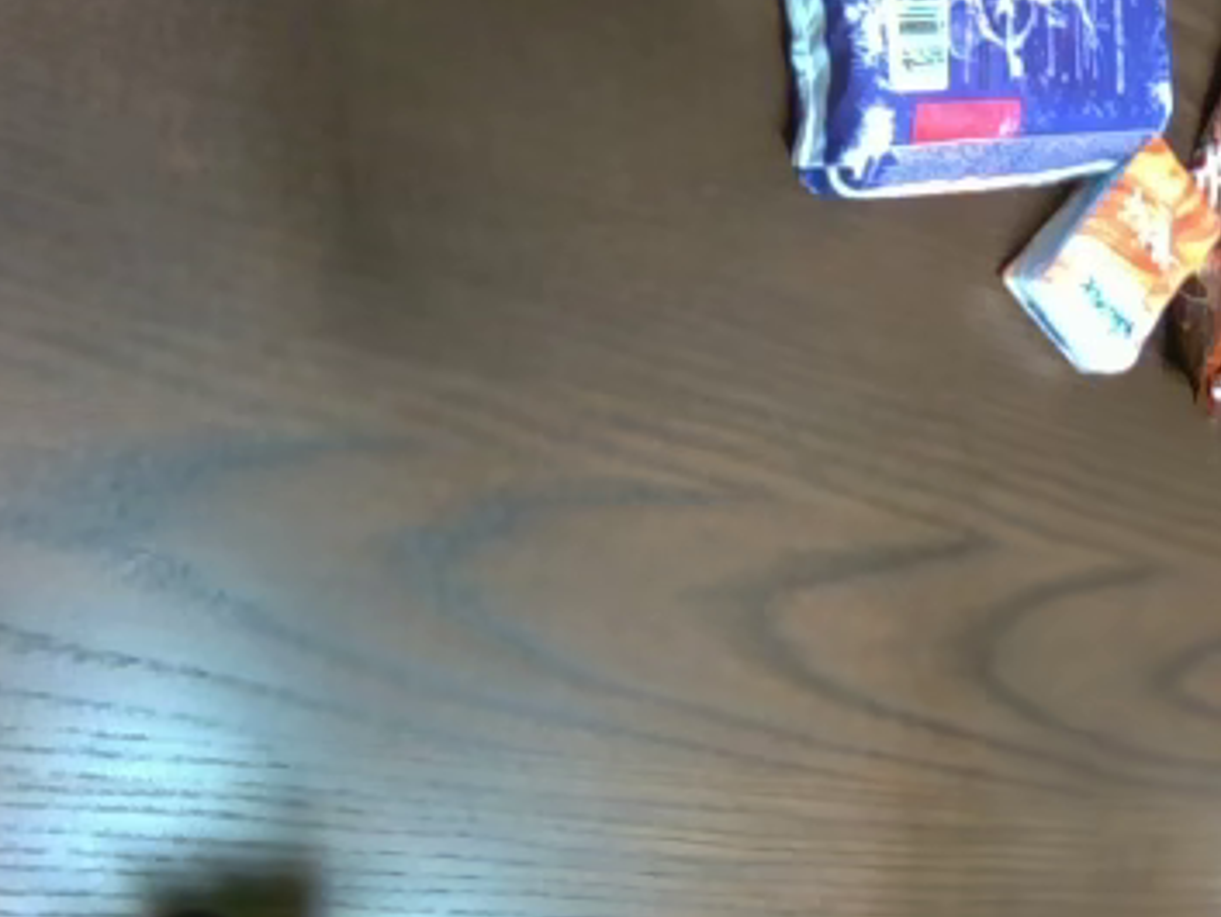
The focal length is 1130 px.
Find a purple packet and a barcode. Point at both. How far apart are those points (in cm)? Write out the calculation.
Purple packet: pixel (984, 57), depth ≈ 34.7 cm
Barcode: pixel (907, 36), depth ≈ 33.7 cm
Offset across the image ≈ 2.5 cm
Depth offset = 34.7 − 33.7 = 1.0 cm
Total distance = √(offset across the image² + depth offset²) = √(2.5² + 1.0²) = 2.7 cm
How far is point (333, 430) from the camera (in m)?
0.336
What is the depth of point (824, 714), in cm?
41.7
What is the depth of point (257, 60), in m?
0.315
